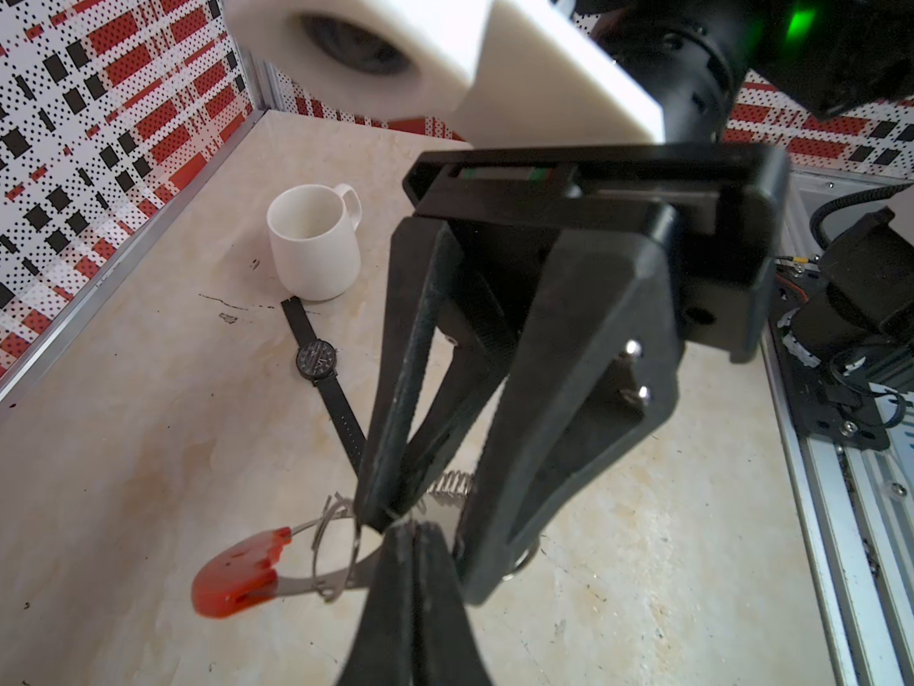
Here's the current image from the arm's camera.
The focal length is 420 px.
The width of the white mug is 86 millimetres.
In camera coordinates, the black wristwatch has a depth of 428 millimetres.
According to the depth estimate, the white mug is 466 millimetres from the camera.
